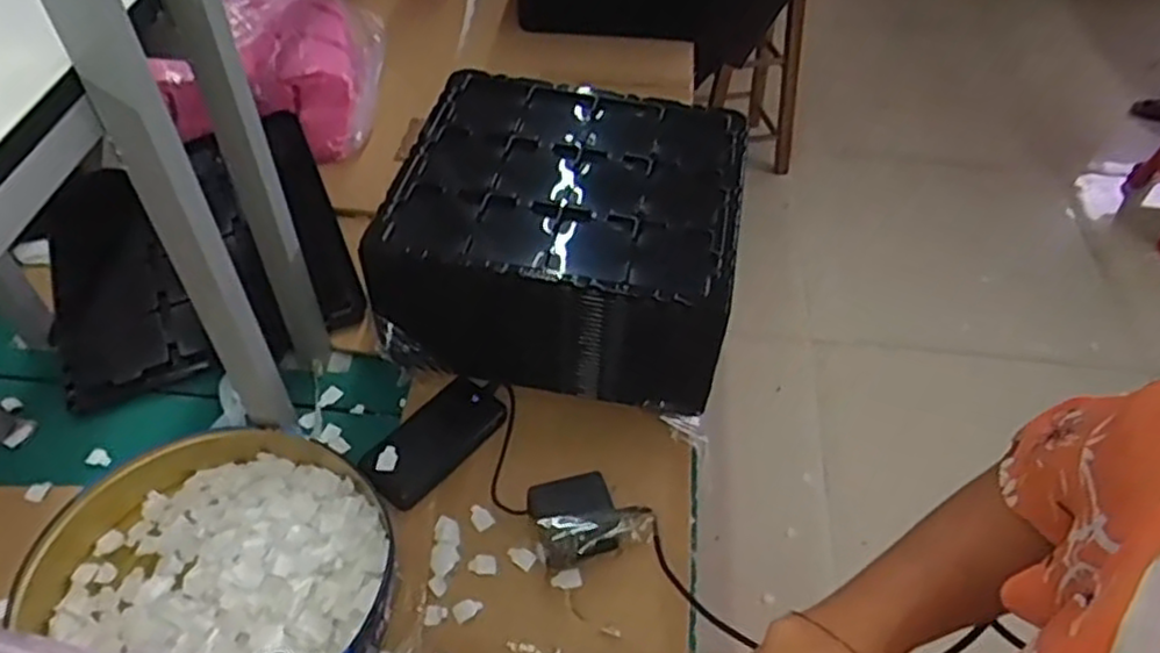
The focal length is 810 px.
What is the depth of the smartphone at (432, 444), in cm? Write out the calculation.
Edges: (375, 489), (497, 385)
True size across the line of sight: about 17.0 cm
Apparent size = sqrt((497 - 375)^2 + (489 - 385)^2) = 160 px
Distance from the camera = focal length * true size / apparent size = 810 * 17.0 / 160 = 86.1 cm
